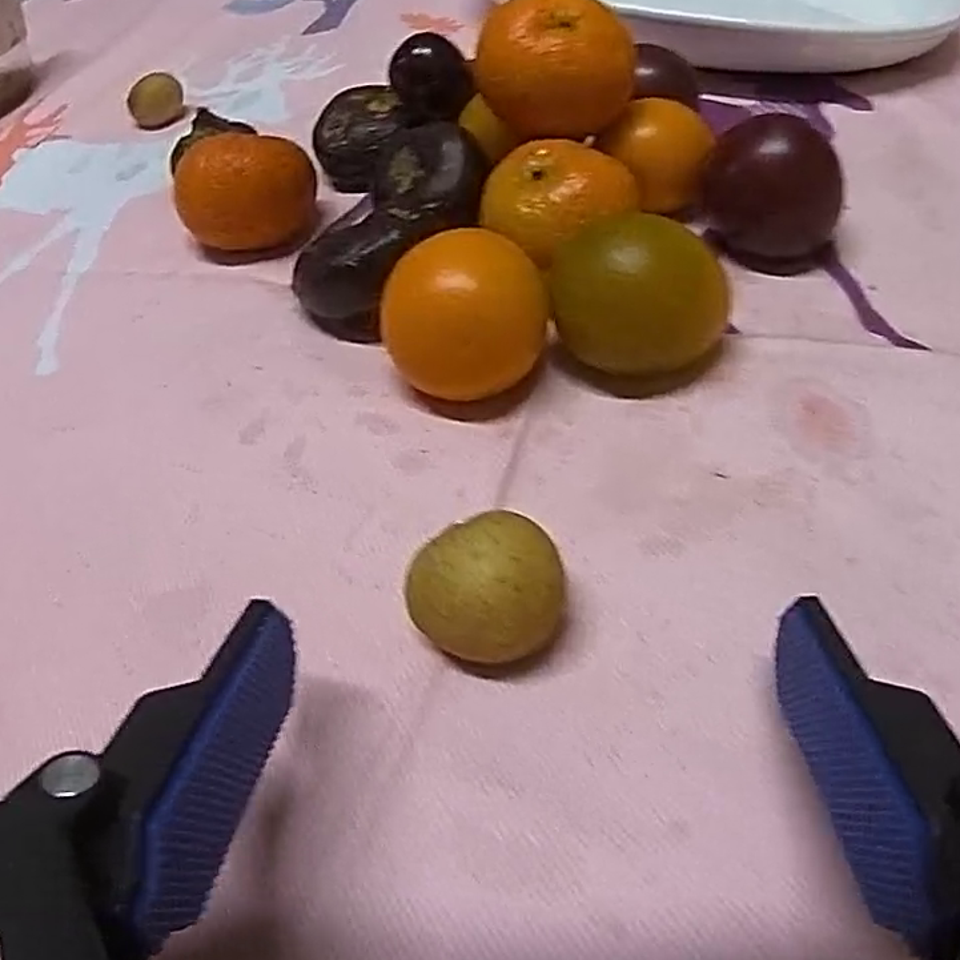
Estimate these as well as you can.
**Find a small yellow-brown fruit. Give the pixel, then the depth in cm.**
x=485, y=583, 12.7 centimeters

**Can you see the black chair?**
No

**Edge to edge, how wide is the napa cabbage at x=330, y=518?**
Can't see any napa cabbage

